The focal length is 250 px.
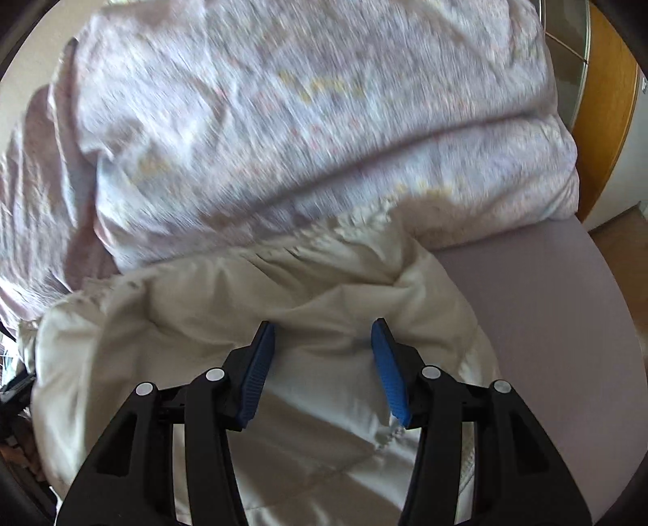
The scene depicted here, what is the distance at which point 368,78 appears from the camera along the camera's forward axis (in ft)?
0.46

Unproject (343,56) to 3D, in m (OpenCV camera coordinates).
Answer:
(0.017, -0.150, 0.132)

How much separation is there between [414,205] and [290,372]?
16.7cm

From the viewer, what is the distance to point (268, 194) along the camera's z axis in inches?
7.87

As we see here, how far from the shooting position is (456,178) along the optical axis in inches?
7.34

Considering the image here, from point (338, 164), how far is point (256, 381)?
0.16m

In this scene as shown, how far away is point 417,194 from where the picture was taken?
197 mm

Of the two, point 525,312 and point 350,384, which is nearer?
point 350,384

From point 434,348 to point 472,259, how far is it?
0.470ft

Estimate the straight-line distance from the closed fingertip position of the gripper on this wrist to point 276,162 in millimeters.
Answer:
130

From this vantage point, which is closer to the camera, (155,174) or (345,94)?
(345,94)

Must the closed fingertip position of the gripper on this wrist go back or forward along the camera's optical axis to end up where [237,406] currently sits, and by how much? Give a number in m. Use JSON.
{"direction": "back", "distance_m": 0.064}

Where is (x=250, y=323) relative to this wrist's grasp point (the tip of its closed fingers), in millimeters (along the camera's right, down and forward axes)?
(-42, -2, 8)

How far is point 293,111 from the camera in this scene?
15.4cm

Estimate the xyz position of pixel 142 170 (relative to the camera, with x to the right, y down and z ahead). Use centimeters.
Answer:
(-17.0, -9.0, 17.9)

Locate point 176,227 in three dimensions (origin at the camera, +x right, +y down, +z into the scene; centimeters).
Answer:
(-13.9, -3.6, 21.0)

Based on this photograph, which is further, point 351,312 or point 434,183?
point 434,183

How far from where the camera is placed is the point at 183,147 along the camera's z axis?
0.563 feet

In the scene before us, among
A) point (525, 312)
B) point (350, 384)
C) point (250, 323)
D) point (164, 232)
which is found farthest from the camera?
point (164, 232)

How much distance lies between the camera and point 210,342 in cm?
13.5

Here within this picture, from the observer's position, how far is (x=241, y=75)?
0.13 meters

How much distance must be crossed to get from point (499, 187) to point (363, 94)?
0.515ft

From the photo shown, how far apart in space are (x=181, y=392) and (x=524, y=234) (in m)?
0.33

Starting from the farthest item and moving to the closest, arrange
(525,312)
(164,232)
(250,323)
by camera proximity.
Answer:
(164,232), (525,312), (250,323)

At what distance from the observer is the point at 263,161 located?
17.8 centimetres

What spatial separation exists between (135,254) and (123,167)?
0.319 ft

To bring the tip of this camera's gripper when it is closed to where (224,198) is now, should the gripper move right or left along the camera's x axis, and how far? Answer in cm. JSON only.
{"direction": "left", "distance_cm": 8.4}
